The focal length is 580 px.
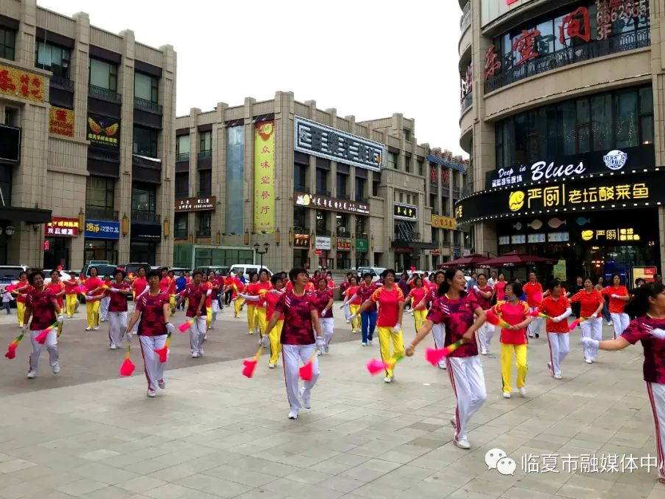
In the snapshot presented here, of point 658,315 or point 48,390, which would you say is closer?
point 658,315

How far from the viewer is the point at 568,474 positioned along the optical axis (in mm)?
5408

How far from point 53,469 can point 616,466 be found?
17.6 ft

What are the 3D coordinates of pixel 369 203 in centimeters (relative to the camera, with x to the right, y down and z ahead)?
(377, -466, 5874)

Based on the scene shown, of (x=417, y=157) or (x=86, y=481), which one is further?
(x=417, y=157)

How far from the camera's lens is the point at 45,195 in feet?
110

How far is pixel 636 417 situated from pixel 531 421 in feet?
4.83

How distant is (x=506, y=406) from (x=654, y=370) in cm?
314

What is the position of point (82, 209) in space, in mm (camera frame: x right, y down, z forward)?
(-15937, -2548, 36053)

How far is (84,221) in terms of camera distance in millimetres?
36274

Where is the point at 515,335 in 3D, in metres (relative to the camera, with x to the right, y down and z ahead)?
(2.79, 1.31, 8.90)

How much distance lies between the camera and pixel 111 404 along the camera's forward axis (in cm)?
802

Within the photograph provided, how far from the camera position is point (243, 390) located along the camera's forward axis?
30.0ft

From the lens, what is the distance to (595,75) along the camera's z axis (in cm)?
2297

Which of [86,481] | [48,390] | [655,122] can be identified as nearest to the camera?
[86,481]

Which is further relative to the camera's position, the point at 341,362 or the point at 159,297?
the point at 341,362

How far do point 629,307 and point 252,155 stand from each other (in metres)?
46.8

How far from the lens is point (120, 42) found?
38.9 meters

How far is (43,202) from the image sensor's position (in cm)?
3319

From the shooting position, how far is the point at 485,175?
27.9 metres

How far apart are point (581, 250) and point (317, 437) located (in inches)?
866

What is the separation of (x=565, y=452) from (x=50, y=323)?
853 cm

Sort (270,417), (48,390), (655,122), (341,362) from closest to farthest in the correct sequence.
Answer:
(270,417)
(48,390)
(341,362)
(655,122)
